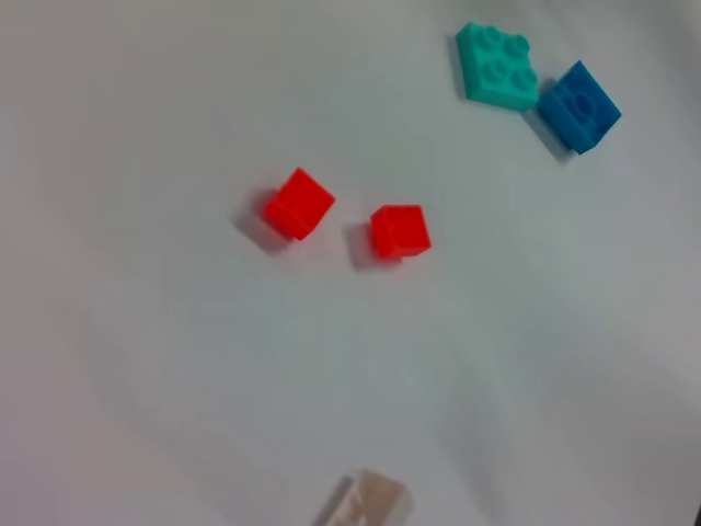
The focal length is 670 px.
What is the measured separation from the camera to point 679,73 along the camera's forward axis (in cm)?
36.7

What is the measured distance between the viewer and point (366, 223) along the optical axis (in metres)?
0.230

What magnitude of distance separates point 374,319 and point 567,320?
89mm

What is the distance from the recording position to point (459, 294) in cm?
24.0

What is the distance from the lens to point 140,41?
21.0 centimetres

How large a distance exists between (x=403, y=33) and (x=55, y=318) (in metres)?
0.176

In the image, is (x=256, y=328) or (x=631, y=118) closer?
(x=256, y=328)

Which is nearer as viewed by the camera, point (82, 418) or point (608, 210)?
point (82, 418)

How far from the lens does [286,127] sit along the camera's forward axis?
0.744ft

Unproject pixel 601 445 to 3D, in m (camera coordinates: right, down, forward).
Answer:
(0.095, 0.066, 0.249)

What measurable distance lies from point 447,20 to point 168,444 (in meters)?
0.209

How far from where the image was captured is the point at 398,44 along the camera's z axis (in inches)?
10.49

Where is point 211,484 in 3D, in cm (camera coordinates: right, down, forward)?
(-3.5, 5.7, 17.7)

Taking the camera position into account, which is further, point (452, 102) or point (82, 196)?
point (452, 102)

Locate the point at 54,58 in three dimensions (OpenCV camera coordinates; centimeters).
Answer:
(-8.4, -6.1, 19.5)

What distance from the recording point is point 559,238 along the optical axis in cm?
27.5

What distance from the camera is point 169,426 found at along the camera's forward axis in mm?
176

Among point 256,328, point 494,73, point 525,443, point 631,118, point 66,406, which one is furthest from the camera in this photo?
point 631,118

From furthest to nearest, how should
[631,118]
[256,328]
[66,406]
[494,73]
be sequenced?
1. [631,118]
2. [494,73]
3. [256,328]
4. [66,406]

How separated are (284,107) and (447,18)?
3.97 inches

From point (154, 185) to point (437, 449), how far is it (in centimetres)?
12.0

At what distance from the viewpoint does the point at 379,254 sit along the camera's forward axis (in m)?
0.224
